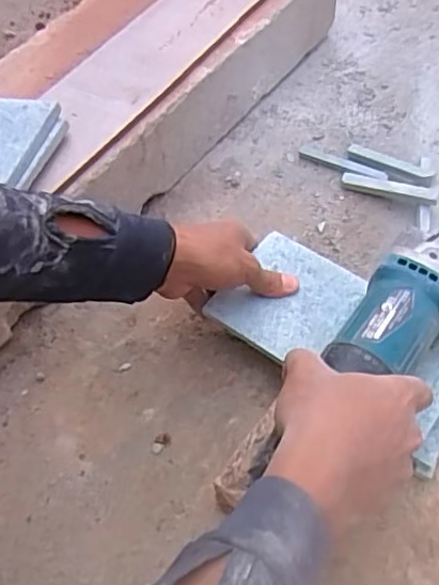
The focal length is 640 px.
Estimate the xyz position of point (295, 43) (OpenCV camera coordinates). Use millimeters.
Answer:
(90, -297, 729)

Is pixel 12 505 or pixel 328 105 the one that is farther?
pixel 328 105

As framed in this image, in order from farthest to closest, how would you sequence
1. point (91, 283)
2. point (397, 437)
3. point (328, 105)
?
point (328, 105), point (91, 283), point (397, 437)

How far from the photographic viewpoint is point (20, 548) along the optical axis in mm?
498

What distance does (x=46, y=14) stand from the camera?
871mm

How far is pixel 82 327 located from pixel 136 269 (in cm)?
16.9

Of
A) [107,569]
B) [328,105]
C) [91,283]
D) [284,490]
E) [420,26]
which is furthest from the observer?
[420,26]

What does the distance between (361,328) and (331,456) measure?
4.93 inches

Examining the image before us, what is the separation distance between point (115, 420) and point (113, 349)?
0.066 m

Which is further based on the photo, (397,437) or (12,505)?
(12,505)

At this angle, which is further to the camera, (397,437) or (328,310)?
(328,310)

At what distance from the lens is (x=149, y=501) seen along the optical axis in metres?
0.505

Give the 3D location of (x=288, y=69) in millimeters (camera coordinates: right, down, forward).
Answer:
(85, -271, 748)

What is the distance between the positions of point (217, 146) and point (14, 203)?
1.152 ft

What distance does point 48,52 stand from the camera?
0.660m

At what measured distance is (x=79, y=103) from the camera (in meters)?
0.595

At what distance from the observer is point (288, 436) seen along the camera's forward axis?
329mm

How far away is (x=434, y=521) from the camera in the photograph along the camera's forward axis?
1.570ft

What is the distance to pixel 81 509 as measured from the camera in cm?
50.7

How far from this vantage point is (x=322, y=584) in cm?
46.2

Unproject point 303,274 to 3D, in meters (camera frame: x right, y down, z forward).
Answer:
(0.073, -0.017, 0.542)

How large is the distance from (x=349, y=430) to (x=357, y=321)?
0.364 feet

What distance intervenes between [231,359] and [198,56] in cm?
30.0
